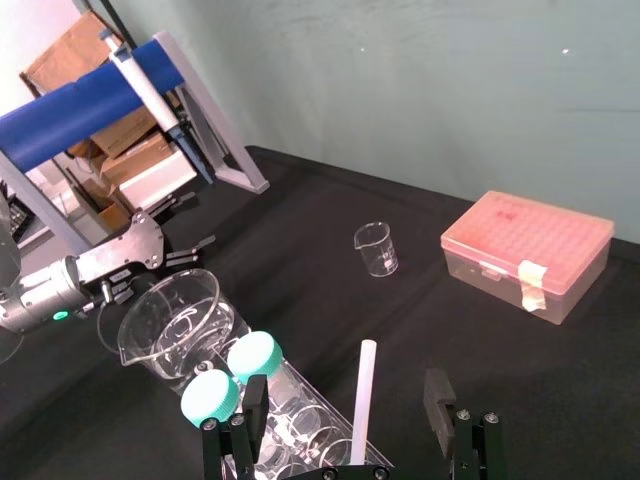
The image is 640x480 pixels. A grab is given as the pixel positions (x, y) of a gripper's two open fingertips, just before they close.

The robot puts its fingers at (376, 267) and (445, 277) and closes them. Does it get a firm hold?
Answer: No

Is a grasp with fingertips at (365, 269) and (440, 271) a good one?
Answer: No

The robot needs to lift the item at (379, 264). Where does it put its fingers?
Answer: [[352, 263], [404, 245]]

